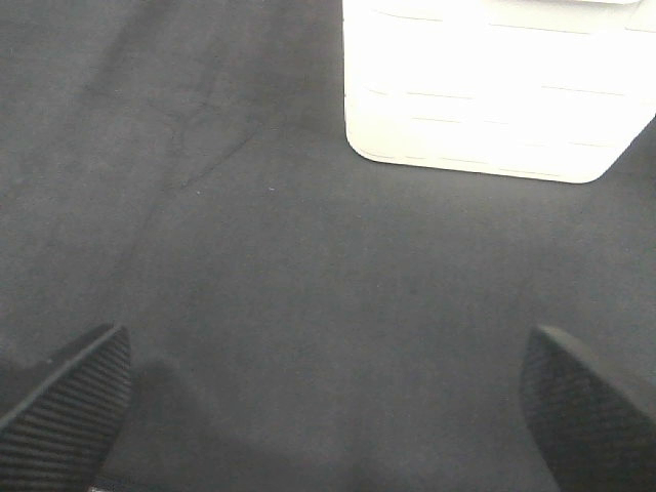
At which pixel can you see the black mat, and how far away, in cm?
column 308, row 255, 36.6 cm

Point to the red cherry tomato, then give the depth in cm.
I'd need a view that shows the red cherry tomato, and this one doesn't.

